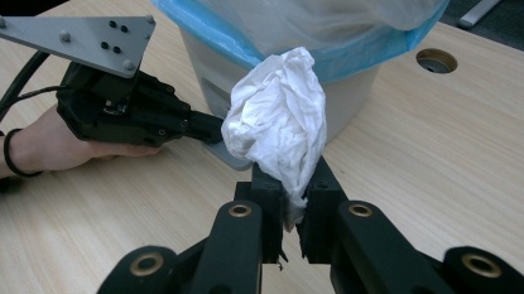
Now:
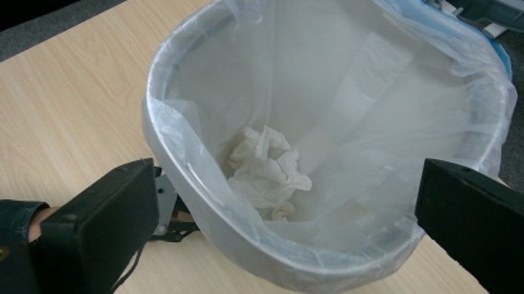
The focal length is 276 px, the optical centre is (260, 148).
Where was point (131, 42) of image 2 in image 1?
[112, 10]
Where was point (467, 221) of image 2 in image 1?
on the gripper
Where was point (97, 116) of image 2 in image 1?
hidden
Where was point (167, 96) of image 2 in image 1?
out of view
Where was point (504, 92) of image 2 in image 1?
out of view
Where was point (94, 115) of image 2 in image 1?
hidden
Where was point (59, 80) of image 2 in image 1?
hidden
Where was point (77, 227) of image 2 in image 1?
on the gripper
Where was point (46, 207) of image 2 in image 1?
[3, 136]
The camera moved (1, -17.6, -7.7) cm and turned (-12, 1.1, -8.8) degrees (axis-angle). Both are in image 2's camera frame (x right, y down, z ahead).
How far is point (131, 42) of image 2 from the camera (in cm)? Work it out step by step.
Same point in image 1: (112, 10)
Lens distortion: small
Corrected for the turn = (112, 10) rotated by (12, -1.1, 8.8) degrees = (113, -101)
Parallax in y = -101 - 42 = -143 px
Pixels from centre = -101 - 148 = -249 px
Depth = (focal length × move down - pixels from centre × move ahead) / parallax = (276 × (-17.6) - (-249) × (-7.7)) / (-143) = (-4857.6 - 1917.3) / (-143) = -6774.9 / (-143) = 47.4 cm
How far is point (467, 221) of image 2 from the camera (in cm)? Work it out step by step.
Same point in image 1: it moves with the camera, so can't triangulate
Depth by eye ≈ 7.3 cm
